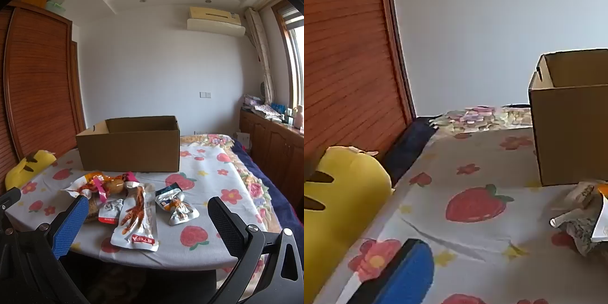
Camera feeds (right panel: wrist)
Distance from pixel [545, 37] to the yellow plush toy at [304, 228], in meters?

1.757

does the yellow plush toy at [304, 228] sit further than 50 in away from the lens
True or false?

false

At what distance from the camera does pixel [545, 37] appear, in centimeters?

192.0

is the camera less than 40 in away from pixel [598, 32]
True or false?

false

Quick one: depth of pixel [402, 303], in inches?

3.7

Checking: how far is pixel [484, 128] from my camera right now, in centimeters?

124.1

